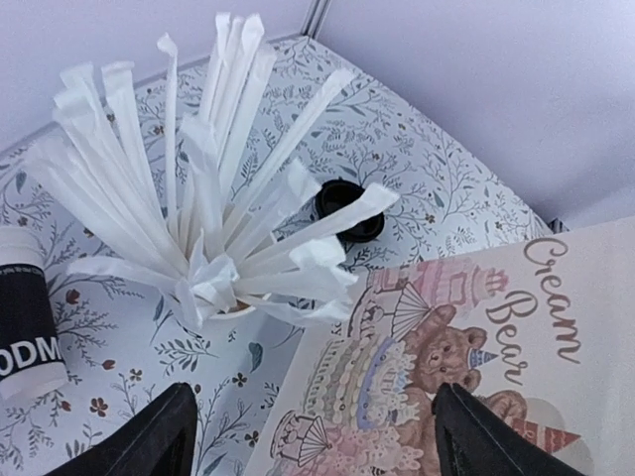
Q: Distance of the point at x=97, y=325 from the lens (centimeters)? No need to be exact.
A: 25
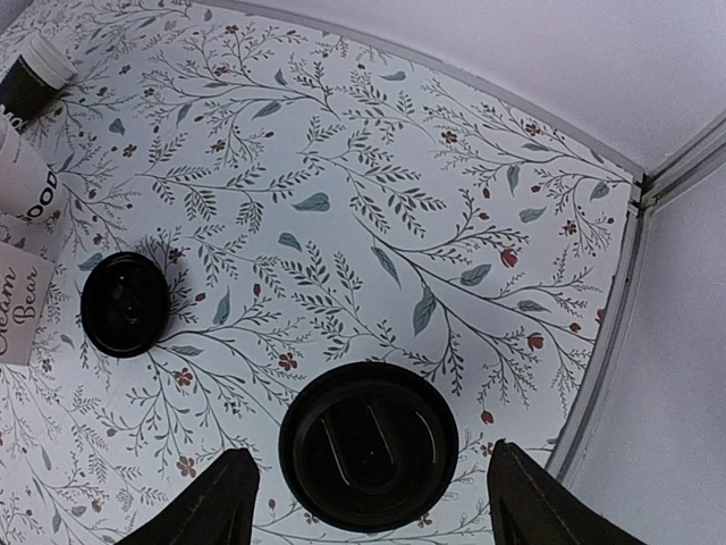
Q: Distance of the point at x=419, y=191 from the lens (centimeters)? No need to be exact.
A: 33
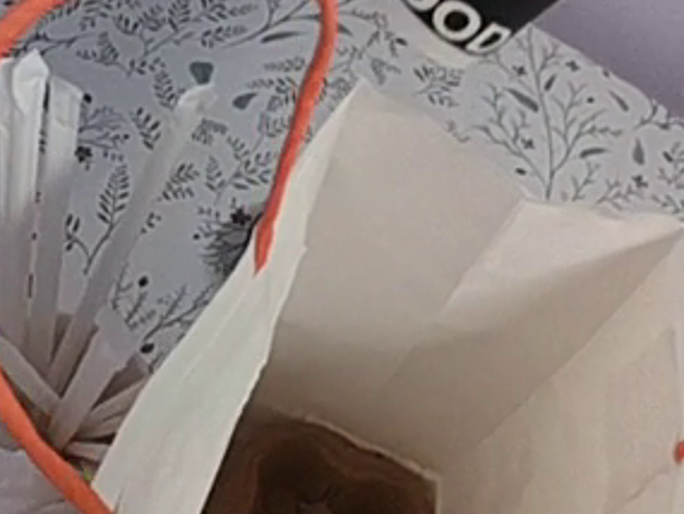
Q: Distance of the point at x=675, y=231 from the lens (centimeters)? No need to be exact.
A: 23
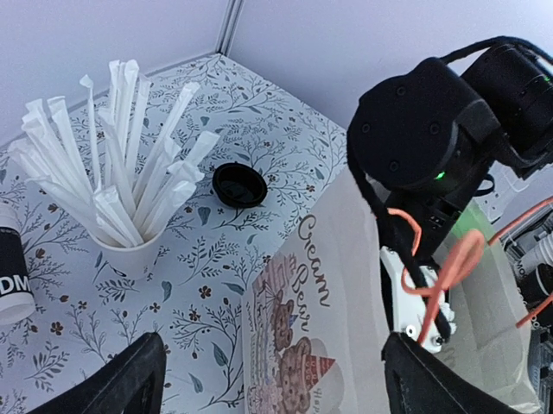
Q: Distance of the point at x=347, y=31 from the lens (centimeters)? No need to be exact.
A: 62
